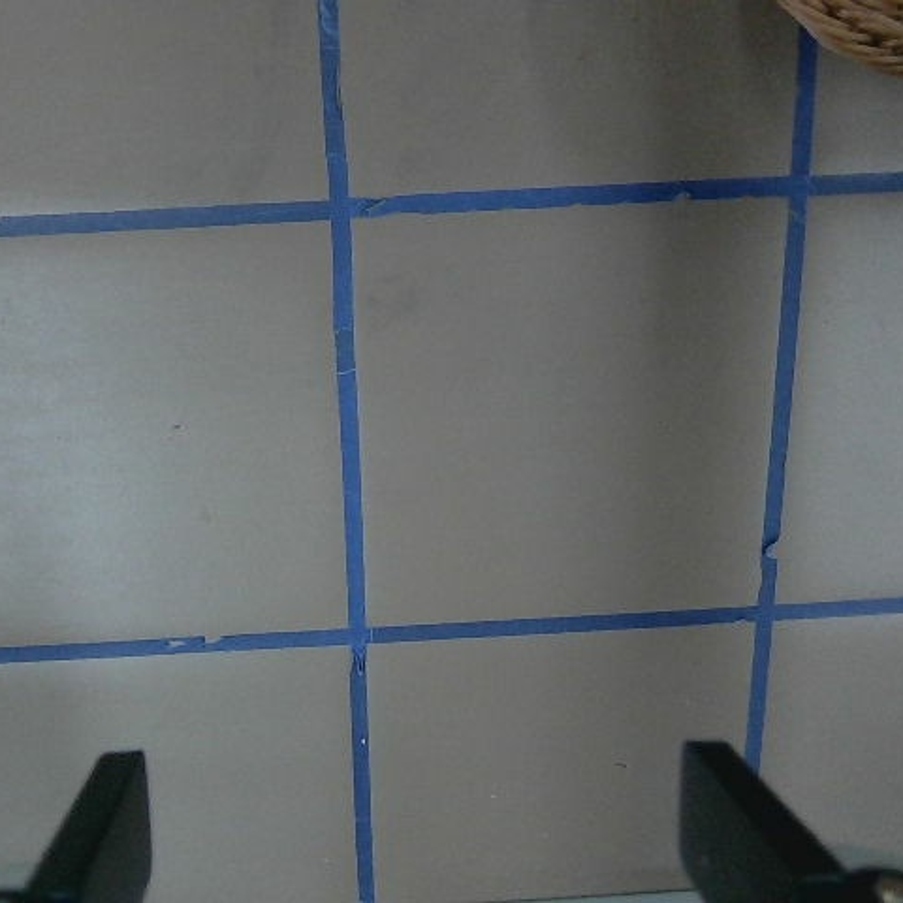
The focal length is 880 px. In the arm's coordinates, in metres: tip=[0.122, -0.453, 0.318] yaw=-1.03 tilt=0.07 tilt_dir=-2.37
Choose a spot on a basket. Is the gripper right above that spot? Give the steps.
Basket: at (894, 36)
Spot straight below the gripper: (357, 449)
Offset right in the picture: about 0.224 m
Offset up in the picture: about 0.185 m
Picture right, in the arm's axes = (cos(yaw), sin(yaw)) = (cos(-1.03), sin(-1.03)) = (0.515, -0.857)
Picture up, in the arm's axes = (-sin(yaw), cos(yaw)) = (0.857, 0.515)
Move = offset right * picture right + offset up * picture up = 0.224 * (0.515, -0.857) + 0.185 * (0.857, 0.515) = (0.274, -0.097) m
Goal = tip + move = (0.122, -0.453) + (0.274, -0.097) = (0.396, -0.550) m
Length of the move = sqrt(0.274^2 + (-0.097)^2) = 0.291 m
Lined up (within 0.02 m)? 0.291 >= 0.02, so no
